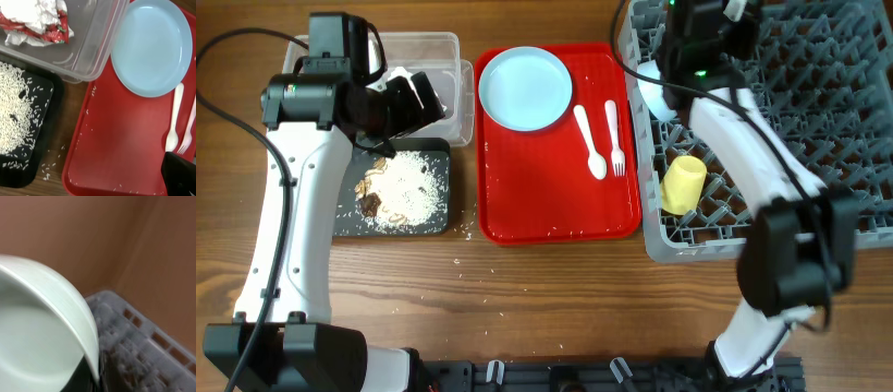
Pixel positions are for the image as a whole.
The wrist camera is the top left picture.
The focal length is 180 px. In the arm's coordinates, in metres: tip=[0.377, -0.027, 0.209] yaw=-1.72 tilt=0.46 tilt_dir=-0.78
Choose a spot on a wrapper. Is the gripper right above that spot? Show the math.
Wrapper: pixel (30, 21)
Where the gripper would land: (41, 107)
Gap right in the image ≈ -0.018 m
Gap up in the image ≈ 0.128 m
Image right, in the arm's axes = (cos(yaw), sin(yaw)) = (cos(-1.72), sin(-1.72)) = (-0.149, -0.989)
Image up, in the arm's axes = (-sin(yaw), cos(yaw)) = (0.989, -0.149)
Move = gap right * image right + gap up * image up = -0.018 * (-0.149, -0.989) + 0.128 * (0.989, -0.149) = (0.129, -0.001) m
New position = tip + move = (0.377, -0.027) + (0.129, -0.001) = (0.506, -0.028) m
Length of the move = sqrt(0.129^2 + (-0.001)^2) = 0.129 m
Lined up (within 0.02 m)? 0.129 >= 0.02, so no
